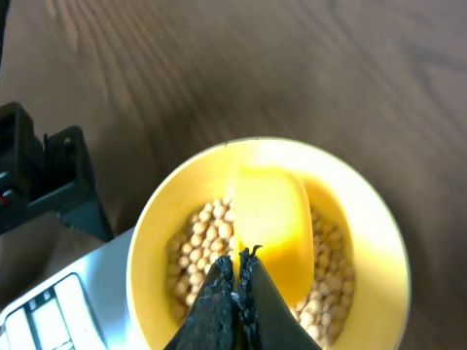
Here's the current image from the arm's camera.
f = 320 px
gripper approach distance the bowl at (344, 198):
5.8 cm
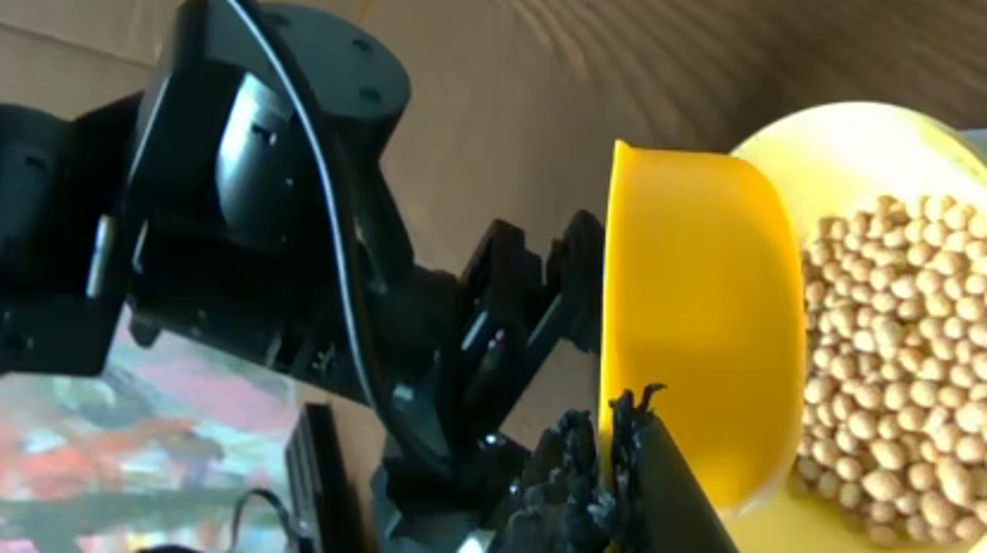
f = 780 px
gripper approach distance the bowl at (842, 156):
12.4 cm
